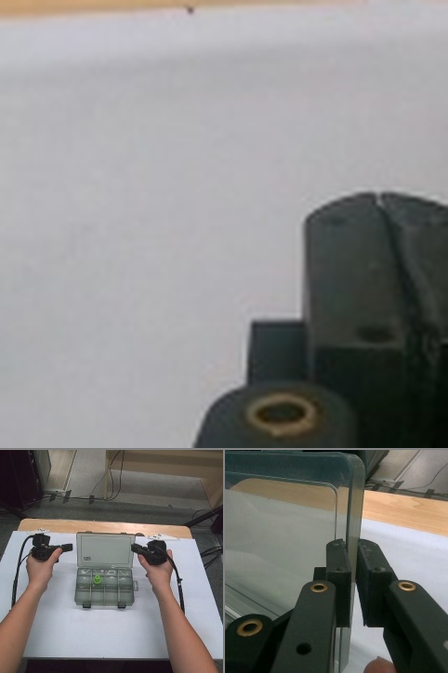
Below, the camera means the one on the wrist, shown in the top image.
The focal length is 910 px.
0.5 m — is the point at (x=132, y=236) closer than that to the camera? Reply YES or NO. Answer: YES
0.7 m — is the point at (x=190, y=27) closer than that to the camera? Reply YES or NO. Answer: YES
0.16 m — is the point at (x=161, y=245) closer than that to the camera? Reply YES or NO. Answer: NO
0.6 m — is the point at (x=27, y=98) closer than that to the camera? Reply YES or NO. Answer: YES
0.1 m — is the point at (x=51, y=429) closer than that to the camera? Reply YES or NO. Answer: NO
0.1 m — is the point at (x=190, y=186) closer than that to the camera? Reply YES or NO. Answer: NO
